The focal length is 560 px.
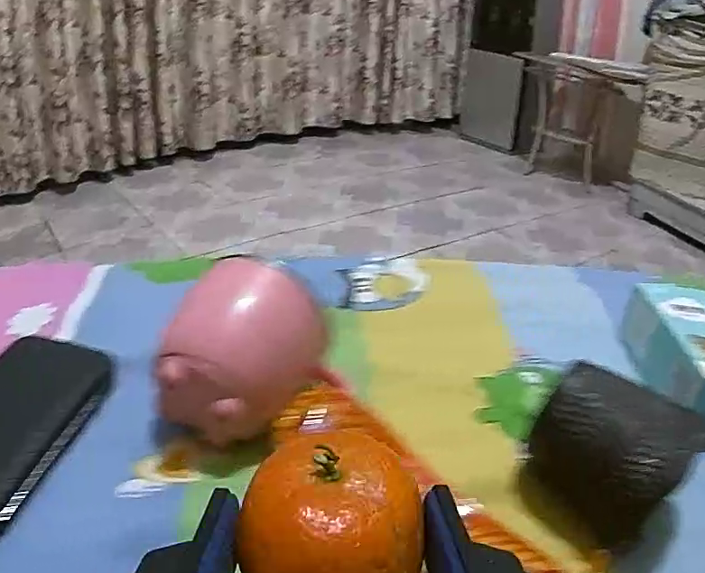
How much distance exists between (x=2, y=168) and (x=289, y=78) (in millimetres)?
1302

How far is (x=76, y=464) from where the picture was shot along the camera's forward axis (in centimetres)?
23.9

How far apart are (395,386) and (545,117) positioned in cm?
257.7

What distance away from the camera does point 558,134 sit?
245.6cm

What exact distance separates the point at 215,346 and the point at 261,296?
33 millimetres

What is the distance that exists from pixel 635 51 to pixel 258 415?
9.067ft

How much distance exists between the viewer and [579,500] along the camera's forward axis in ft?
0.681

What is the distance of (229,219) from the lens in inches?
68.69

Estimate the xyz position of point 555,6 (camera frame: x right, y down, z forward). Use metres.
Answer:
(1.018, -1.440, 2.436)

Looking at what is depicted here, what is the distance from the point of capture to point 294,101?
2.509 m

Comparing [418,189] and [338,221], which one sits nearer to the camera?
[338,221]

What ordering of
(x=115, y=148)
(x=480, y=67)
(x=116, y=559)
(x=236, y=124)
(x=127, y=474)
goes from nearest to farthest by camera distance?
(x=116, y=559) → (x=127, y=474) → (x=115, y=148) → (x=236, y=124) → (x=480, y=67)

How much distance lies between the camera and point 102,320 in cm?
34.6

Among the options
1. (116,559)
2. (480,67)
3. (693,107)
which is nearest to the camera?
(116,559)

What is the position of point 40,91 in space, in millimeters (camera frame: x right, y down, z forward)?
(-1143, -771, 1766)

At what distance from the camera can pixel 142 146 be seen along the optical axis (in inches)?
84.01

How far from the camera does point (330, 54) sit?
2498 millimetres

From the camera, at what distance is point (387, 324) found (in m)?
0.359

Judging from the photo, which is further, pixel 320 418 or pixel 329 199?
pixel 329 199

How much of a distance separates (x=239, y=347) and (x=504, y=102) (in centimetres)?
271.3

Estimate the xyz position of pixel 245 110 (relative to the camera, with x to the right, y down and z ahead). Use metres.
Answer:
(-0.465, -0.798, 2.389)

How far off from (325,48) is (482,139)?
93.8cm
